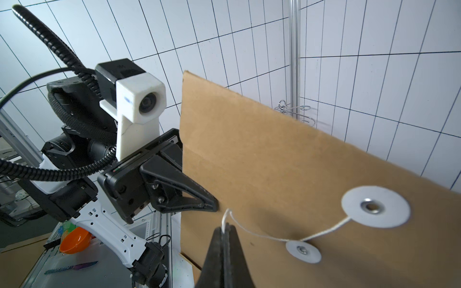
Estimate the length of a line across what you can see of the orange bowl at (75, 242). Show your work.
Actual size: about 10.0 cm
Edges: (67, 234), (83, 250)
Apparent size = sqrt((83 - 67)^2 + (250 - 234)^2) = 23 px
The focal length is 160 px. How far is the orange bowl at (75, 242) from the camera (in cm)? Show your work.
Distance from the camera = focal length * actual size / apparent size = 160 * 10.0 / 23 = 69.6 cm
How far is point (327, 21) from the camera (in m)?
0.527
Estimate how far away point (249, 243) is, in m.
0.156
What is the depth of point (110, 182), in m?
0.143
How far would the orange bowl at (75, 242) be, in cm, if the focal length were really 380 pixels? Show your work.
Distance from the camera = focal length * actual size / apparent size = 380 * 10.0 / 23 = 165.2 cm
